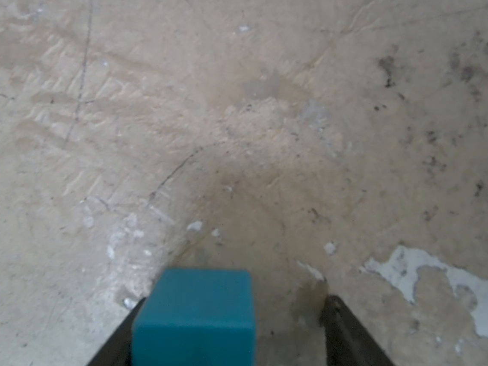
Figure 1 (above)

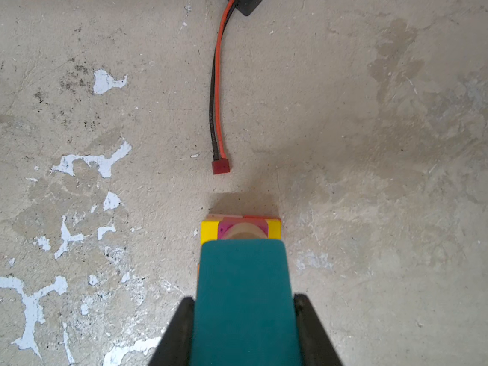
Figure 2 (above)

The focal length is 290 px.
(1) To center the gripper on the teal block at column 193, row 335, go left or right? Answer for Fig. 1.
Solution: Left.
